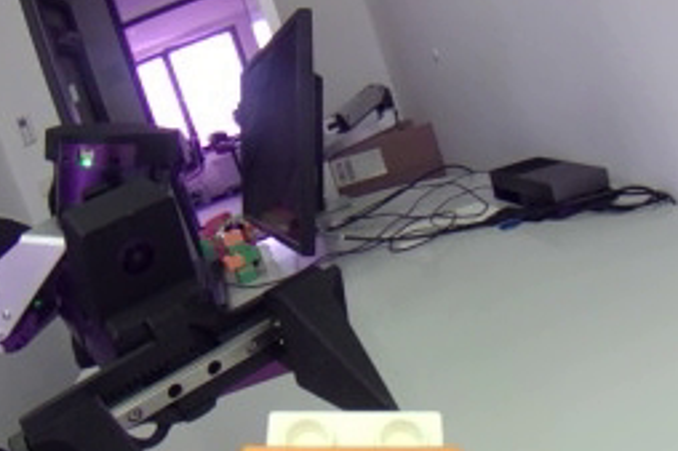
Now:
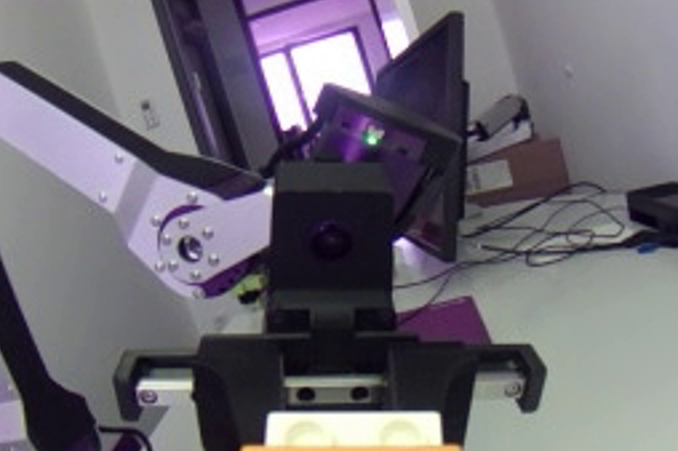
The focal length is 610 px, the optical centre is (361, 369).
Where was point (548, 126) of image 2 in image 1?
[420, 111]
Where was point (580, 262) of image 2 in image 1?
[443, 244]
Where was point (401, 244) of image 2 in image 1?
[268, 242]
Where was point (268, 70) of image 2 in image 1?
[145, 76]
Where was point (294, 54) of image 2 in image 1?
[173, 58]
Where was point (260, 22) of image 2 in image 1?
[135, 28]
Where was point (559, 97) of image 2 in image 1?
[429, 82]
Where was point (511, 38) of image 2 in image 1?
[381, 28]
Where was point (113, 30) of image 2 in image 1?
out of view
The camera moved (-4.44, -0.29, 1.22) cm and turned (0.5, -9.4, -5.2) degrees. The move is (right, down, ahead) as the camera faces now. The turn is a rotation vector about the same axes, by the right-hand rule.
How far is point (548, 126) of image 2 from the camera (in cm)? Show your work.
In image 1: (420, 111)
Lens distortion: too large to triangulate
Depth ~ 211.6 cm
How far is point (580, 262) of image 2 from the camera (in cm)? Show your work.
In image 1: (443, 244)
Lens distortion: too large to triangulate
Depth ~ 91.7 cm
